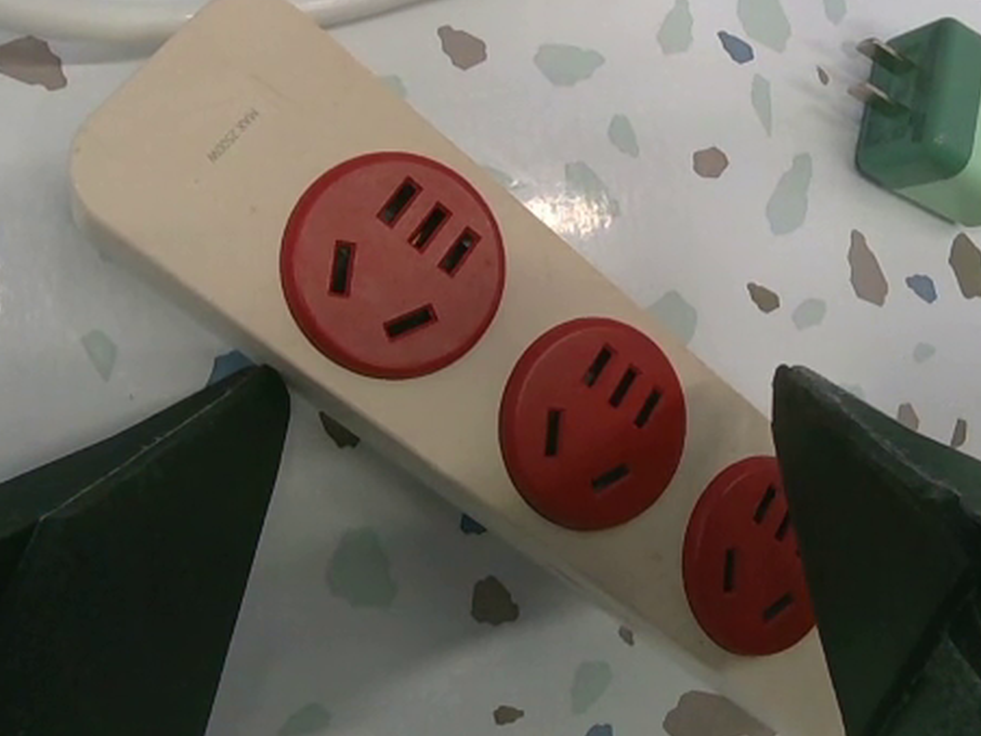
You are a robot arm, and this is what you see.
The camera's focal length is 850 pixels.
Operator: With only the camera's flash as light, would the cream power strip at x=258, y=174 receive more flash light than the green charger plug?
Robot: Yes
Operator: Would a small pan to the left move the green charger plug closer to the edge of the picture?
Robot: Yes
Operator: Does a rightward nudge carry the beige power strip at x=195, y=163 away from the centre or toward the centre of the image?
Robot: Toward the centre
Operator: Measuring x from the photo's centre, increasing to the right, is the beige power strip at x=195, y=163's horizontal error negative or positive?
Robot: Negative
Operator: Suppose a leash fixed at the camera lets a toy go as far as the green charger plug at most. Could the toy get to the cream power strip at x=258, y=174?
Robot: Yes
Operator: A vertical line sweeps across the photo from left to right. Which does it reach last, the green charger plug or the cream power strip at x=258, y=174?
Robot: The green charger plug
